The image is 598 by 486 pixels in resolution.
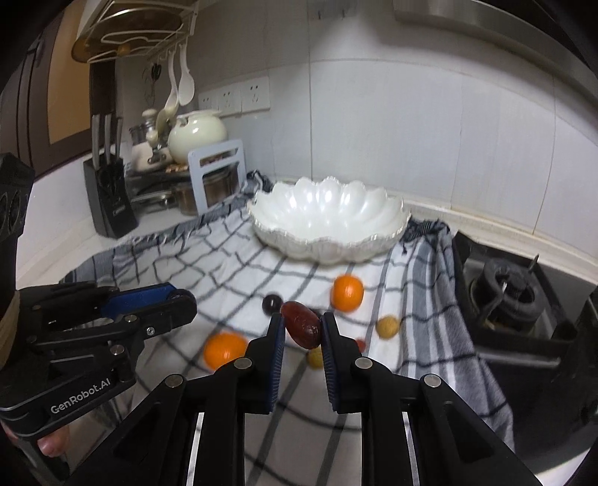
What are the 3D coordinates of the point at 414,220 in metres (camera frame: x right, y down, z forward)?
(0.234, -0.077, 0.437)

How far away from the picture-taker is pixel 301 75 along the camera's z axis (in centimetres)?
40.9

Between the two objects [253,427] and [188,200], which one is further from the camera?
[188,200]

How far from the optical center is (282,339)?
108mm

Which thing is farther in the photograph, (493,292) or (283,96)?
(283,96)

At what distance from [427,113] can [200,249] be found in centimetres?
52.8

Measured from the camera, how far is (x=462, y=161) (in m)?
0.371

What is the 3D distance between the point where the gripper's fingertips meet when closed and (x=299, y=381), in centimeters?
10.7

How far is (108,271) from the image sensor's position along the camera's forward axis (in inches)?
13.29

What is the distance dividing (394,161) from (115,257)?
2.067 ft

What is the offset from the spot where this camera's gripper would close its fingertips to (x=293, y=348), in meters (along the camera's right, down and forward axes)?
(-0.011, 0.060, 0.102)

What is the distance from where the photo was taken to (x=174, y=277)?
1.093 ft

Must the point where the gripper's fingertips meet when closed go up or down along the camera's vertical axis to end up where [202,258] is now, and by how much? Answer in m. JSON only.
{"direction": "up", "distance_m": 0.034}

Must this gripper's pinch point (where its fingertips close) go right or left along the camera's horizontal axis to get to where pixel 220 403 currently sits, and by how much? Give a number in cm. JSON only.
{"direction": "left", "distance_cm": 2.7}

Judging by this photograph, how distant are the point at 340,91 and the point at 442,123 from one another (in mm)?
229

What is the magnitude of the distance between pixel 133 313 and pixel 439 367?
0.254 m

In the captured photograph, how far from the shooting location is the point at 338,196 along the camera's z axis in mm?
497

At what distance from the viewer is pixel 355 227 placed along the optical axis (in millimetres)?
442

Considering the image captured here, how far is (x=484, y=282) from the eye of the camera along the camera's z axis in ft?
0.767

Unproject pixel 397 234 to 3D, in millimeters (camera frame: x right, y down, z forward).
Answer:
(132, -32, 303)

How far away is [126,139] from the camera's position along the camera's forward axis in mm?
534

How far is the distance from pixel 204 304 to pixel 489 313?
13.62 inches

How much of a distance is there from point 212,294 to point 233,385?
0.832 feet

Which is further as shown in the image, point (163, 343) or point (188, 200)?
point (188, 200)

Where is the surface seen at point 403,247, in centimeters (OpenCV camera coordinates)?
(18.1, -1.7, 38.5)

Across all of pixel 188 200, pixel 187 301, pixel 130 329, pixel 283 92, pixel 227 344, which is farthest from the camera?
pixel 188 200

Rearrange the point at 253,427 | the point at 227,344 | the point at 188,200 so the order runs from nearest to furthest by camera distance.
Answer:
the point at 253,427, the point at 227,344, the point at 188,200
